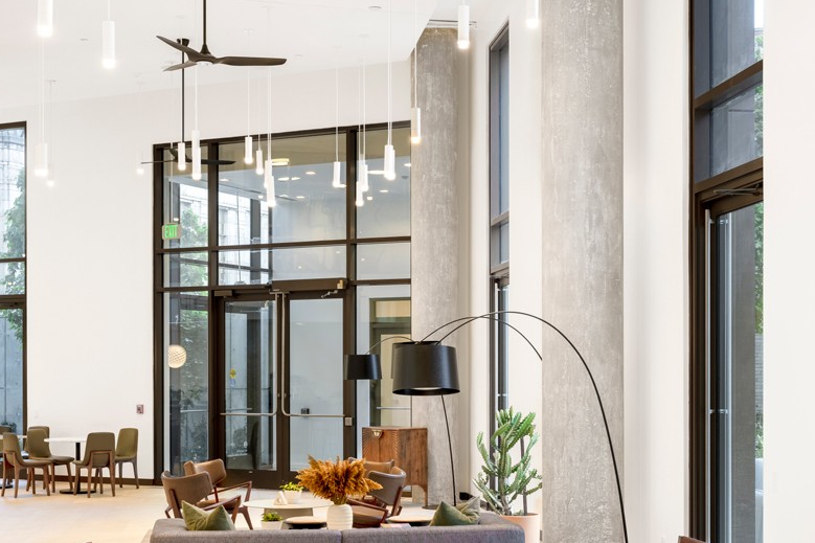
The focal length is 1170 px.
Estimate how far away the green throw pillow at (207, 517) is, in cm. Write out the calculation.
Edges: (181, 516), (232, 518)
True span: about 32.3 cm
Span in the image = sqrt((232 - 181)^2 + (518 - 516)^2) = 51 px
Distance from the camera = focal length * true span / span in the image = 1170 * 32.3 / 51 = 741.0 cm
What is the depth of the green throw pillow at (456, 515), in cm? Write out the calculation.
Edges: (432, 515), (478, 515)
True span: about 30.0 cm
Span in the image = 478 - 432 = 46 px
Distance from the camera = focal length * true span / span in the image = 1170 * 30.0 / 46 = 763.0 cm
